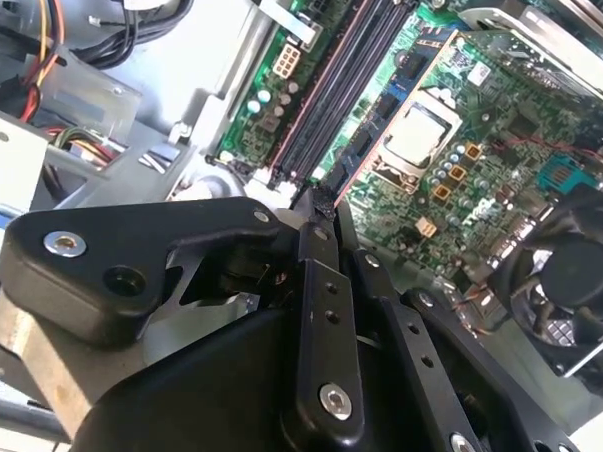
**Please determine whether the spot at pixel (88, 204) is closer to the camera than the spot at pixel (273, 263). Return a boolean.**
False

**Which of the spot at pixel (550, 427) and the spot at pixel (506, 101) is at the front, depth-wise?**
The spot at pixel (550, 427)

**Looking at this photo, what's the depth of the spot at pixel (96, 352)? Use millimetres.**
66 mm

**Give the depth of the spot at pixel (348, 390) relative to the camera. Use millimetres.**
66 mm

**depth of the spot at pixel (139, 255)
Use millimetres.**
77 mm

